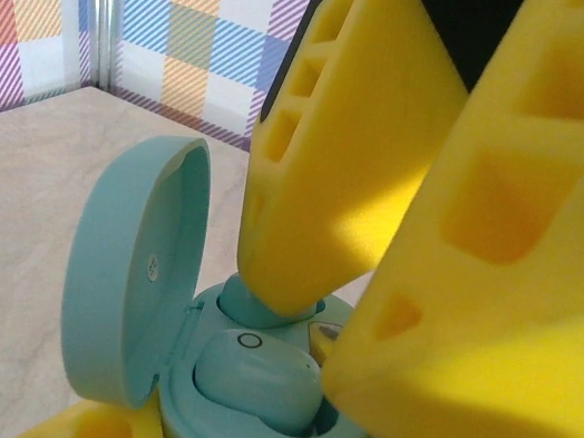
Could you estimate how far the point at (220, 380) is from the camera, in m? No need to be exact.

0.07 metres

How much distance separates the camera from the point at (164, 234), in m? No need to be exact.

0.09 metres

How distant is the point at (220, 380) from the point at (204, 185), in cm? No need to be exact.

5 centimetres

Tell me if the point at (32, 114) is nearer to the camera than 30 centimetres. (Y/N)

N

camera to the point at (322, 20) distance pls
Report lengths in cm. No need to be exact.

9 centimetres

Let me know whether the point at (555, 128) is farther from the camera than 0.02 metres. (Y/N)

Y

